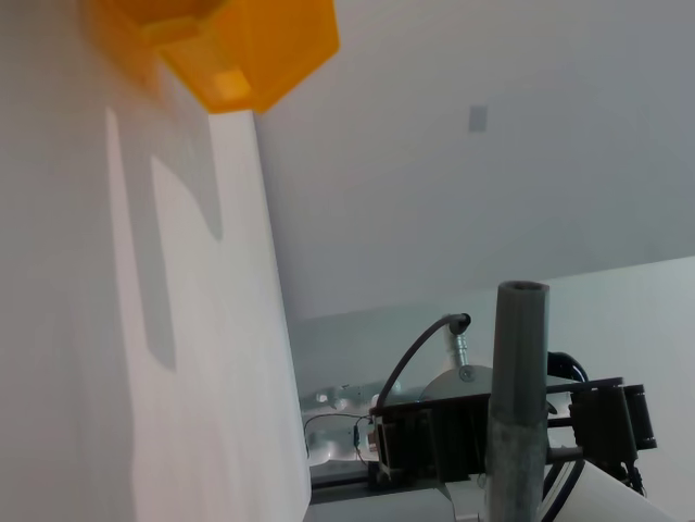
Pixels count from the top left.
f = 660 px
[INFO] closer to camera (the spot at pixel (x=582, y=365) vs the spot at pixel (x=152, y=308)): spot at pixel (x=152, y=308)
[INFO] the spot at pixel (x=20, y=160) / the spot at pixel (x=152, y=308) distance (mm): 125
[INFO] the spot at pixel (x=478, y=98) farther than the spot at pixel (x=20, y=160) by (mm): 519
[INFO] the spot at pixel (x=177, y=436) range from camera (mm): 365
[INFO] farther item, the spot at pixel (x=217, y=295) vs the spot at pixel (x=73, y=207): spot at pixel (x=217, y=295)
